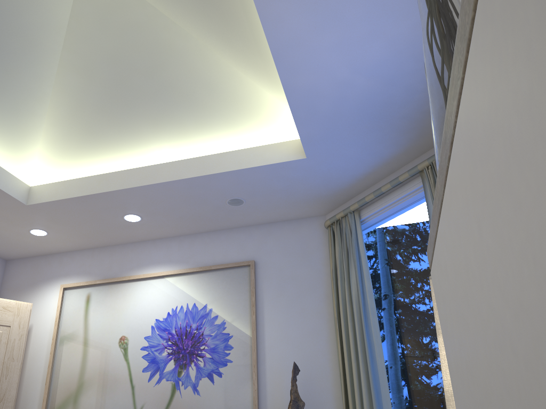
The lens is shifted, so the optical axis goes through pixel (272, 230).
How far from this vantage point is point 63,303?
3888mm

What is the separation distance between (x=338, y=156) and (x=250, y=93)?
2.22 feet

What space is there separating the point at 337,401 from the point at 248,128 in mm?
1880

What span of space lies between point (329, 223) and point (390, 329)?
891 millimetres

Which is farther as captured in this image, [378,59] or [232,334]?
[232,334]

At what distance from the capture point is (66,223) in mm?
3587

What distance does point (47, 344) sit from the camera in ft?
12.4

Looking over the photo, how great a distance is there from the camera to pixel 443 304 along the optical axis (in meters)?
0.53

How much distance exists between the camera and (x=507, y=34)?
0.65ft

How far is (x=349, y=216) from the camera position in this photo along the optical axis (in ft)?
10.8

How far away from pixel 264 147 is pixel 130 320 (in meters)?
1.75

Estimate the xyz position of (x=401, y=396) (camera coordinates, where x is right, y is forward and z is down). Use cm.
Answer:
(76, 279, 98)

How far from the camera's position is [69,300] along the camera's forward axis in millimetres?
3887

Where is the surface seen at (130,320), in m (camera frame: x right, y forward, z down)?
(-1.11, 3.68, 0.71)

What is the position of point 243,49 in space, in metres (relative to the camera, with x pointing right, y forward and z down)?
(-0.16, 2.65, -1.01)

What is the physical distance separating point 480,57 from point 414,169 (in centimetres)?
271

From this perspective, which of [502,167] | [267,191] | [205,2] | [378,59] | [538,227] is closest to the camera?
[538,227]

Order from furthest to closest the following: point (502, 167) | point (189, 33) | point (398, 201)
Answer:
point (398, 201) → point (189, 33) → point (502, 167)

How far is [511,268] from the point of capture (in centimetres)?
24

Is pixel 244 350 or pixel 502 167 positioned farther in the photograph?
pixel 244 350

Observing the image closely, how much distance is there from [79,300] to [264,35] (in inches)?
103

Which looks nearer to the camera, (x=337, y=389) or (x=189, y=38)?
(x=189, y=38)

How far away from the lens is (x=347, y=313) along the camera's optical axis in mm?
3068
